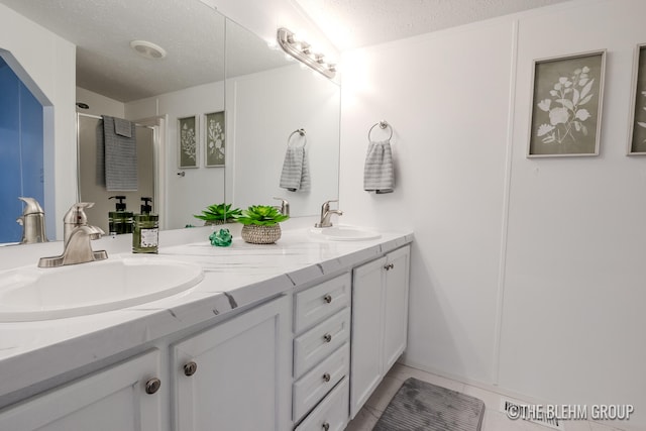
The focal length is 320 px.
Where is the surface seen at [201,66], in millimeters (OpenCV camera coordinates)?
(-509, -626, 1330)

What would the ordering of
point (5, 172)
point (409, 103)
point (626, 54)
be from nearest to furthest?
point (5, 172) < point (626, 54) < point (409, 103)

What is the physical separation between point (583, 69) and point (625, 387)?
148 centimetres

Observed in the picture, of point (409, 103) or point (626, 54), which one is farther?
point (409, 103)

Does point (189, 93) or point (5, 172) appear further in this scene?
point (189, 93)

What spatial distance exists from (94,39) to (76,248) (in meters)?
0.64

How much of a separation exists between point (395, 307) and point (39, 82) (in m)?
1.68

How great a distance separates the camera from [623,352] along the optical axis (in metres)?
1.45

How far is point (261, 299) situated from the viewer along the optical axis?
828 millimetres

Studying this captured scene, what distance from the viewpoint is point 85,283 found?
0.85 m

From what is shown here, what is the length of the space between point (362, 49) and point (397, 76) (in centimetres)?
32

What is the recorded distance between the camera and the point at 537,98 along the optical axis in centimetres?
156

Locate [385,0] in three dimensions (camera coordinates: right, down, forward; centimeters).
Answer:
(31, -107, 157)

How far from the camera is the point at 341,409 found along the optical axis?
4.15 ft

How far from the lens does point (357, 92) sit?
2.08m

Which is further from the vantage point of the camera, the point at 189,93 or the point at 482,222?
the point at 482,222

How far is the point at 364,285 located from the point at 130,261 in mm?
872

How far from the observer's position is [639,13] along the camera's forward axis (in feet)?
4.52

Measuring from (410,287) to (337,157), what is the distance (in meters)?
0.96

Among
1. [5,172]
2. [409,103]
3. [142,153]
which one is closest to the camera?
[5,172]

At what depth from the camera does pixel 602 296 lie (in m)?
1.49

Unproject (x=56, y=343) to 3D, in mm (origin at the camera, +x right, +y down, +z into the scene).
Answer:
(-372, 178, 442)

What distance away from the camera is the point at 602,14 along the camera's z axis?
144 centimetres
